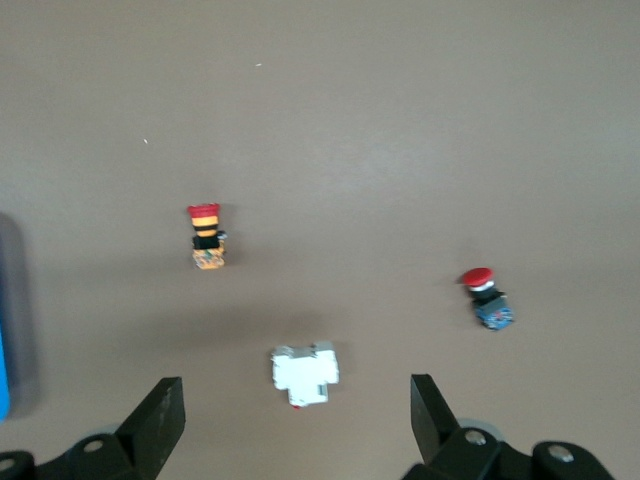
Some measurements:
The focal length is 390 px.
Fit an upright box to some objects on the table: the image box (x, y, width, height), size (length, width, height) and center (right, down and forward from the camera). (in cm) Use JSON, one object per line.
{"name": "white plastic toy", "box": [272, 341, 67, 67], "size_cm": [7.8, 7.4, 3.6], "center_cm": [-1.7, 16.7, 49.4]}
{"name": "toy figure with red hat", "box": [462, 267, 51, 64], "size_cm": [8.2, 4.1, 3.1], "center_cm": [21.5, 7.5, 50.2]}

